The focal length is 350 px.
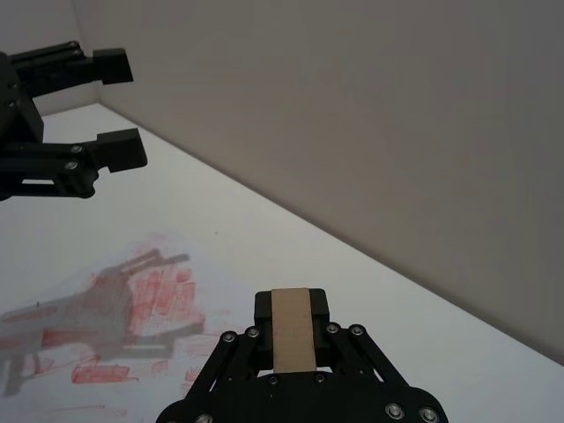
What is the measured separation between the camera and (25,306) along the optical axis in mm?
297

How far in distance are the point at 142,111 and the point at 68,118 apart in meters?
0.13

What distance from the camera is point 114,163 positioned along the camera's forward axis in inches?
6.20

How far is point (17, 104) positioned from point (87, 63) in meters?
0.07

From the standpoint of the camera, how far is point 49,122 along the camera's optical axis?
0.53 metres

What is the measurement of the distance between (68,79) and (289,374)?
0.22 meters

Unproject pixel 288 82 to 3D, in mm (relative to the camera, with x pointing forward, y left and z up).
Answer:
(335, -5, 125)

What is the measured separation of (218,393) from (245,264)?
0.23m

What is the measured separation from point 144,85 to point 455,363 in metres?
0.50

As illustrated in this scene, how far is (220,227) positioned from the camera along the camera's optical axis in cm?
37.0

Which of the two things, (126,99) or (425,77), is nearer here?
(425,77)

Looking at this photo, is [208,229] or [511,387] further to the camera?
[208,229]

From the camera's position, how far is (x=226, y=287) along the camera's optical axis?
0.32m

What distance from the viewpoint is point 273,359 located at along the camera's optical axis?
136mm

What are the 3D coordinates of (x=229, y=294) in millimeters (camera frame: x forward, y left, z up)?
(313, 49, -75)

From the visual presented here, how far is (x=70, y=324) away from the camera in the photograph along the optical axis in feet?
0.94

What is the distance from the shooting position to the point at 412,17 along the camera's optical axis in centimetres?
24.3

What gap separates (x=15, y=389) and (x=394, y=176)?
34.0 centimetres

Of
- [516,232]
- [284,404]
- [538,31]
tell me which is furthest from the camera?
[516,232]

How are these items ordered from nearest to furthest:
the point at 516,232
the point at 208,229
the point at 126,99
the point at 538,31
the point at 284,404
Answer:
the point at 284,404
the point at 538,31
the point at 516,232
the point at 208,229
the point at 126,99

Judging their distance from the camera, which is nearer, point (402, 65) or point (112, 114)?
point (402, 65)

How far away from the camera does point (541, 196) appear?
0.810 feet

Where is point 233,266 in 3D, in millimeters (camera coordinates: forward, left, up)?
(335, 49, -53)
